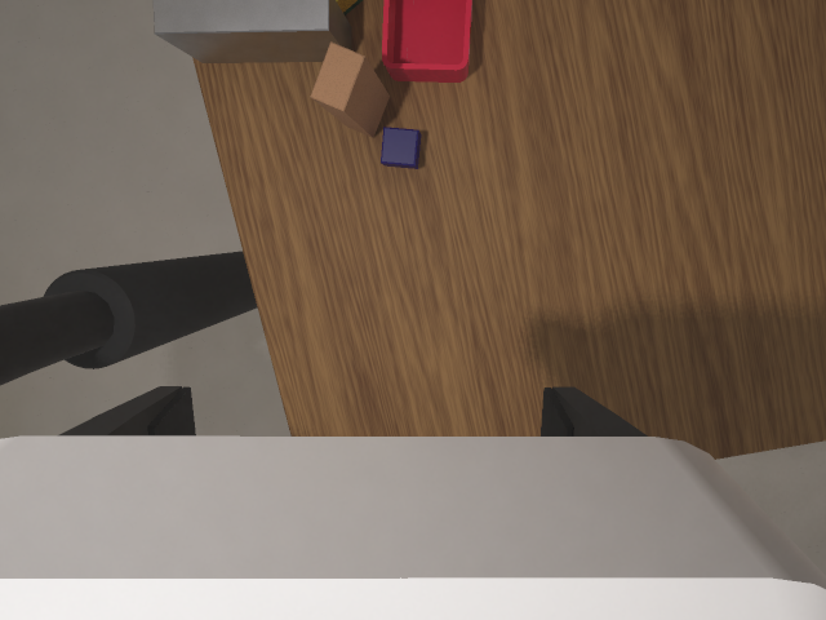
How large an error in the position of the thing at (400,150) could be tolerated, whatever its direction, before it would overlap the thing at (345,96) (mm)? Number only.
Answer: 10
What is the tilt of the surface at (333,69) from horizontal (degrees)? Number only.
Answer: 0
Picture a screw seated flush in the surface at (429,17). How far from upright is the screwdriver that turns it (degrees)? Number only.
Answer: 0
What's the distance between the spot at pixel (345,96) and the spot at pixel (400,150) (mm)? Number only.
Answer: 97
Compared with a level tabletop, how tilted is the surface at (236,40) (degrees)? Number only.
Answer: 90
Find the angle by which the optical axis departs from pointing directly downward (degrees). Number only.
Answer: 10
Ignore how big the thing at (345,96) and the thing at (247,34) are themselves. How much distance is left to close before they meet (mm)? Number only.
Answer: 21
